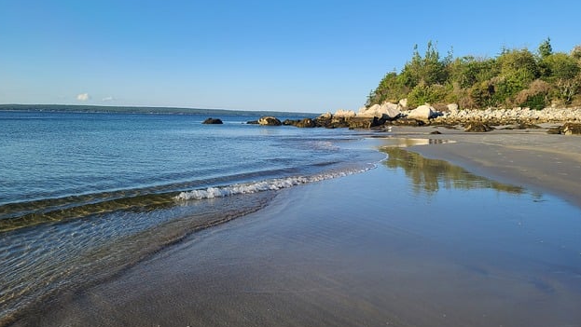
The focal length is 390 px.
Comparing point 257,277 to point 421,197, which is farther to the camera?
point 421,197

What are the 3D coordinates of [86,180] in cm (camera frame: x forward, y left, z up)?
(1165, 613, -50)

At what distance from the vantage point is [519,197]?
880 cm

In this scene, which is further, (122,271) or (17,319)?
(122,271)

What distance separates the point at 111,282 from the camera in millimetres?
4527

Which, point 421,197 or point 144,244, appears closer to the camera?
point 144,244

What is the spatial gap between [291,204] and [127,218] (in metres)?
3.48

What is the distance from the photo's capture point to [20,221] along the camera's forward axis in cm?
726

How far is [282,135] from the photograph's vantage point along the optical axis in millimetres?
40070

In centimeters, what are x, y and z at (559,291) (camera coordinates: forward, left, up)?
(401, -277, -132)

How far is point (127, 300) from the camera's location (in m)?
4.02

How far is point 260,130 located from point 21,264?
45355 millimetres

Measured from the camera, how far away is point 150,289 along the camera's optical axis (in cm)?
431

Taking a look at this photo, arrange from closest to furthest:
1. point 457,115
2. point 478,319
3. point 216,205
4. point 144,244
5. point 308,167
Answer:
1. point 478,319
2. point 144,244
3. point 216,205
4. point 308,167
5. point 457,115

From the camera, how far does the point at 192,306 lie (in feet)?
12.6

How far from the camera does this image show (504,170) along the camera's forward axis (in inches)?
498

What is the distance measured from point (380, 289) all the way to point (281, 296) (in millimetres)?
1067

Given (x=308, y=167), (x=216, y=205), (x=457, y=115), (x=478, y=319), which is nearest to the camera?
(x=478, y=319)

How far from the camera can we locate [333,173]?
44.6 feet

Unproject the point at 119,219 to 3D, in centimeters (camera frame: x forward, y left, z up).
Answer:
(762, 335, -110)

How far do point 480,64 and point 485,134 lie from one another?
50.4 meters

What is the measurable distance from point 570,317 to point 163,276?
4.20 m

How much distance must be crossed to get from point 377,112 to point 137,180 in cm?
5083
